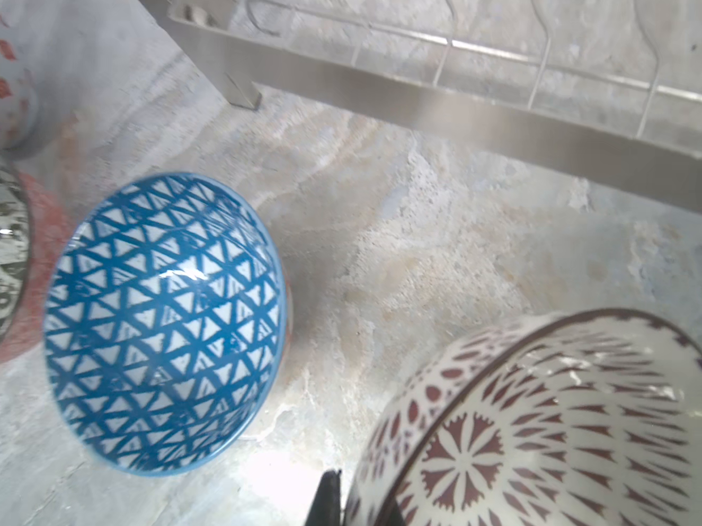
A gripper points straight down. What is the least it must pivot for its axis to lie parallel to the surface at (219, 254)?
59°
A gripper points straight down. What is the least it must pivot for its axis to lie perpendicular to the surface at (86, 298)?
71°
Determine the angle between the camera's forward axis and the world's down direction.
18°
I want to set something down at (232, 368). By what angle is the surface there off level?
19°
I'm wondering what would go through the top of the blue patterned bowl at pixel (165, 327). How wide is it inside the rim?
112 millimetres
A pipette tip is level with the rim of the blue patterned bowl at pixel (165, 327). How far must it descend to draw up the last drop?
47 millimetres
